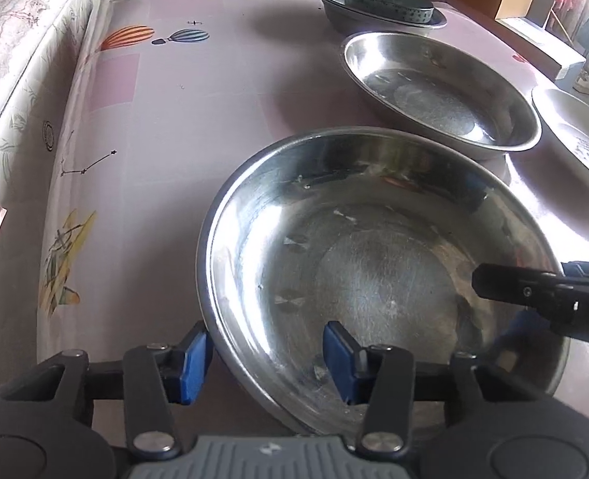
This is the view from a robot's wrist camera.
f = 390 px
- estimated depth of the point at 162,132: 266 mm
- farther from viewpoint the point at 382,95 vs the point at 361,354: The point at 382,95
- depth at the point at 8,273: 281 mm
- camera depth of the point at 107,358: 165 mm
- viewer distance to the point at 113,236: 207 mm
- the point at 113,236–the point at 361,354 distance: 162 mm
